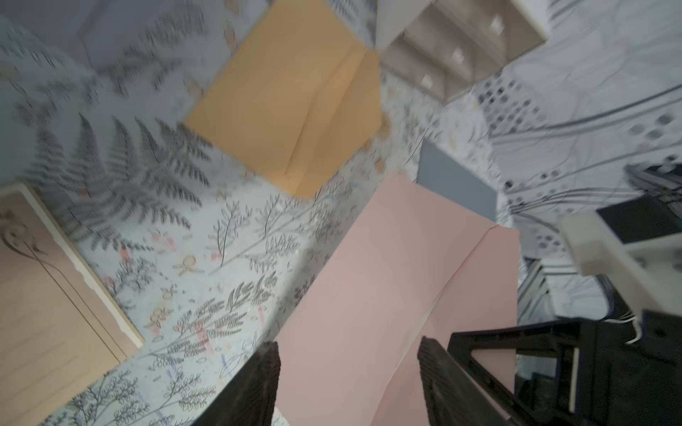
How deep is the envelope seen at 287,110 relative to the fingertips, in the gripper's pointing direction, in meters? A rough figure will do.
0.21 m
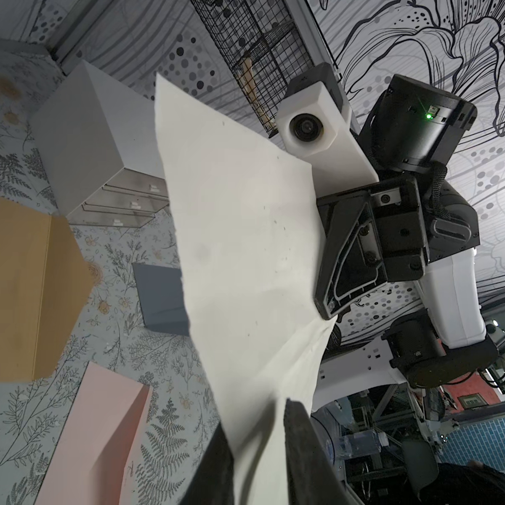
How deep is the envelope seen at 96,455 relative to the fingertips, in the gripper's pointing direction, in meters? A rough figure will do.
0.14 m
